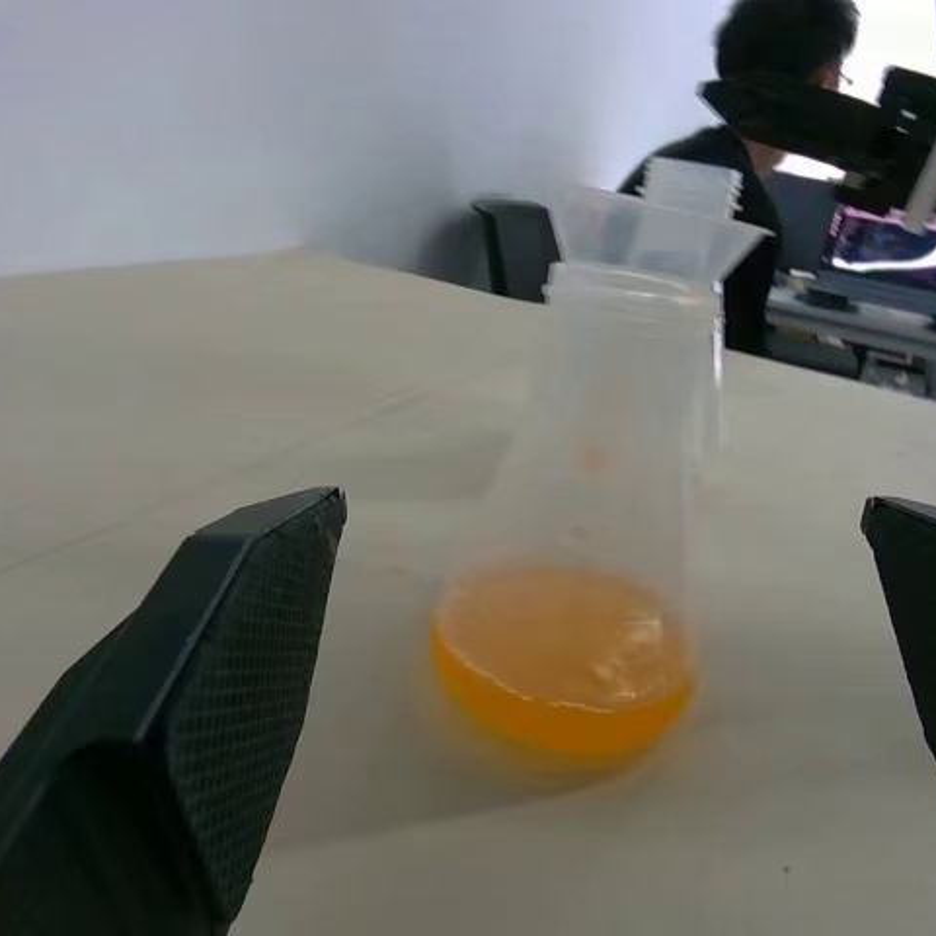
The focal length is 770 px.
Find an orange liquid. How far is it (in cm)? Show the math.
Location: (585, 663)
Opposite edges: (435, 662), (691, 662)
Size in pixels = 691 - 435 = 256 px
Real size ≈ 8.3 cm
Depth = focal length * real size / size in pixels = 770 * 8.3 / 256 = 25.0 cm
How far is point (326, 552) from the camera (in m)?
0.096
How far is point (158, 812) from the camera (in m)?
0.059
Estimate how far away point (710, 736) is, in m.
0.237
